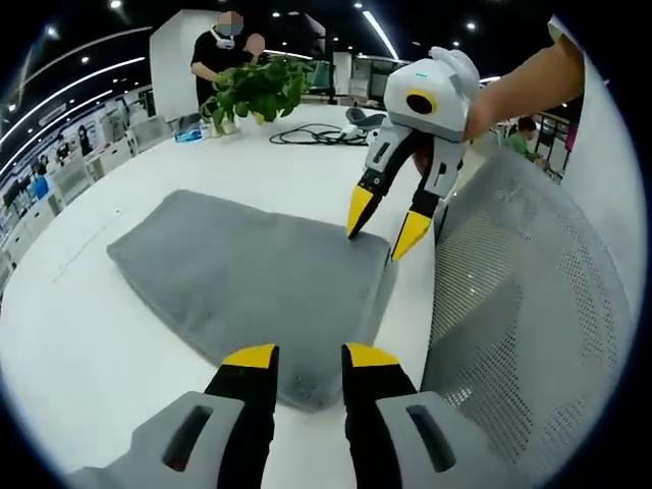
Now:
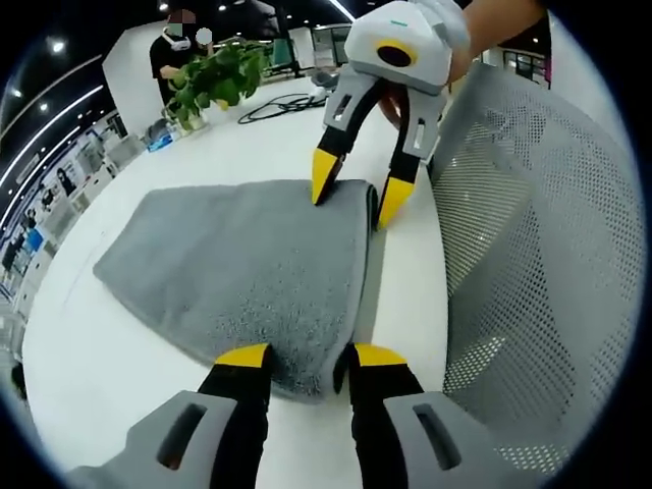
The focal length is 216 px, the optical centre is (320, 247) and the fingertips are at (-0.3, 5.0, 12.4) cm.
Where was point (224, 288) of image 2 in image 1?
[249, 309]
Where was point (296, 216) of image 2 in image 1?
[322, 260]
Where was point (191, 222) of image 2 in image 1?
[219, 236]
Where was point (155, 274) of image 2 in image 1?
[178, 276]
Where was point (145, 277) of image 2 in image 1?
[166, 275]
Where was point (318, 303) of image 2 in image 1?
[331, 337]
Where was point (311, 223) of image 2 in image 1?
[333, 269]
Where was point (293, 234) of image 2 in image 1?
[316, 275]
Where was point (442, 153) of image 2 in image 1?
[451, 219]
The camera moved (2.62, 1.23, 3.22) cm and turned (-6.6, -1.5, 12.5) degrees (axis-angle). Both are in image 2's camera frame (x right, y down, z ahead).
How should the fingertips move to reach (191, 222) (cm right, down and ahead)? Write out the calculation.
Match in image 1: (219, 236)
Lens distortion: too large to triangulate
Depth by eye ≈ 20.7 cm
Right of the camera ≈ -14.4 cm
Down from the camera ≈ -2.7 cm
From the fingertips = (right, down, depth) - fingertips = (-14.4, -2.7, 20.7) - (-0.3, 5.0, 12.4) = (-14.1, -7.7, 8.3) cm
Would the fingertips close on that exact spot? no
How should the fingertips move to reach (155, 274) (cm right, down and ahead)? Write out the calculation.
Match in image 1: (178, 276)
Lens distortion: too large to triangulate
Depth by eye ≈ 16.7 cm
Right of the camera ≈ -16.4 cm
Down from the camera ≈ 2.7 cm
From the fingertips = (right, down, depth) - fingertips = (-16.4, 2.7, 16.7) - (-0.3, 5.0, 12.4) = (-16.1, -2.3, 4.3) cm
Would the fingertips close on that exact spot? no
